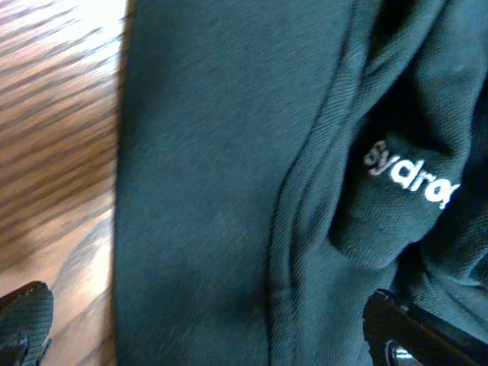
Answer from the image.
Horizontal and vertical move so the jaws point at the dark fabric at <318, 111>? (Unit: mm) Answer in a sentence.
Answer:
The lateral and vertical move bringing the gripper in line with the dark fabric at <318, 111> is 37 mm to the right and 45 mm up.
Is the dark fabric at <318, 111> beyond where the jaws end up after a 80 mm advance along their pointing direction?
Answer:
no
